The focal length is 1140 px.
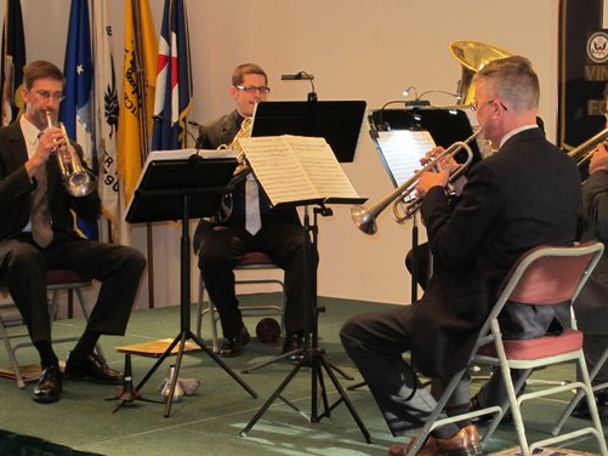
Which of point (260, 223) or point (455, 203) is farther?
point (260, 223)

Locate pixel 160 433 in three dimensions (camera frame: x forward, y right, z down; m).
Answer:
(4.46, -0.56, 0.80)

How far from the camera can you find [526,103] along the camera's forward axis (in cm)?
377

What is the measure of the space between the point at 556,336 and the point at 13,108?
14.7ft

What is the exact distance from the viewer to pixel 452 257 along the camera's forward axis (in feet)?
12.0

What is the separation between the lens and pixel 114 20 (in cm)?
812

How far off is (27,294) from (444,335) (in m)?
2.21

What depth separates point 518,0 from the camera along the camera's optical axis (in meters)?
7.12

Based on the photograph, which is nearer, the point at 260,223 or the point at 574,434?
the point at 574,434

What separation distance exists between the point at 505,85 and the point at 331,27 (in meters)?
4.55

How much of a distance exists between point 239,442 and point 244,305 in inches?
143

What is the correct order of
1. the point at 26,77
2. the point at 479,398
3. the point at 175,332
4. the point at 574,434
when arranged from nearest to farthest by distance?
the point at 574,434
the point at 479,398
the point at 26,77
the point at 175,332

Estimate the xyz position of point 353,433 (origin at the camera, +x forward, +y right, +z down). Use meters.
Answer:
(4.44, 0.19, 0.81)

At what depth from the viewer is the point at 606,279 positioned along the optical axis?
445cm

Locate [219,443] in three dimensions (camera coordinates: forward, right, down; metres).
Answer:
(4.32, -0.32, 0.82)

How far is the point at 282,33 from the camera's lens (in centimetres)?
846

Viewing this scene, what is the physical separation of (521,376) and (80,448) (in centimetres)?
163

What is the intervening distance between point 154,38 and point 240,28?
0.80 metres

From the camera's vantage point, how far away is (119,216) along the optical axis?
7.90 meters

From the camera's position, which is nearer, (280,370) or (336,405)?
(336,405)

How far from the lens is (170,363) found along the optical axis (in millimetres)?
5791

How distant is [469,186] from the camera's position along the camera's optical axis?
3656mm

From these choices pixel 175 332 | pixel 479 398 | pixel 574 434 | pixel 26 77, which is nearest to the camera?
pixel 574 434
